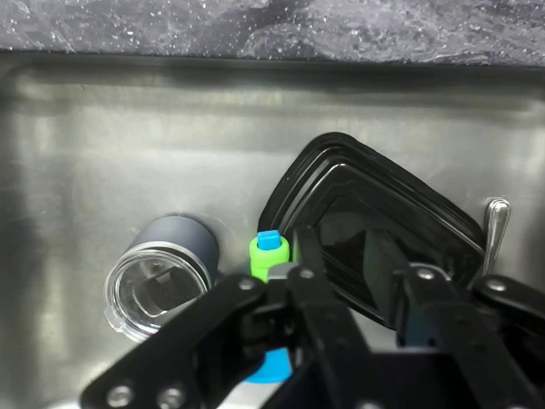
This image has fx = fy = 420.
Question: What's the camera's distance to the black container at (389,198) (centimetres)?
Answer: Roughly 38.9 cm.

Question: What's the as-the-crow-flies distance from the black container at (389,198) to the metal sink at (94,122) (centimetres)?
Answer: Roughly 29.9 cm.

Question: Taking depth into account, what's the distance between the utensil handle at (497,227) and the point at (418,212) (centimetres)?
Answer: Roughly 10.2 cm.

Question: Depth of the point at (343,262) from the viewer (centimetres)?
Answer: Roughly 41.0 cm.

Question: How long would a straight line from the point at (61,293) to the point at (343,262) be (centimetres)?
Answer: Roughly 30.8 cm.

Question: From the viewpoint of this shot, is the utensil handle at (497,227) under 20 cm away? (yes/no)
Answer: No.

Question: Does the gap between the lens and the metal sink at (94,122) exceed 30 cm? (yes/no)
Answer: Yes.

